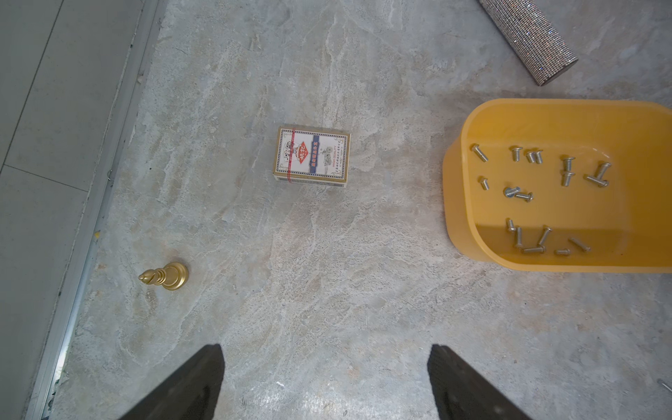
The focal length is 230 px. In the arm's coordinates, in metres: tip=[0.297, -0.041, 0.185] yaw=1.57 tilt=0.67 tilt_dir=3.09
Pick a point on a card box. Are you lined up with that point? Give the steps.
Card box: at (311, 156)
Going straight down, the gripper lands at: (322, 301)
Gap right in the image ≈ -0.012 m
Gap up in the image ≈ 0.154 m
Image right, in the arm's axes = (cos(yaw), sin(yaw)) = (cos(1.57), sin(1.57)) = (0.001, 1.000)
Image up, in the arm's axes = (-sin(yaw), cos(yaw)) = (-1.000, 0.001)
Move = gap right · image right + gap up · image up = -0.012 · (0.001, 1.000) + 0.154 · (-1.000, 0.001) = (-0.154, -0.012) m
Target = tip + move = (0.297, -0.041) + (-0.154, -0.012) = (0.143, -0.053) m
Length of the move = √((-0.154)² + (-0.012)²) = 0.154 m
Lined up (within 0.02 m)? 0.154 ≥ 0.02, so no
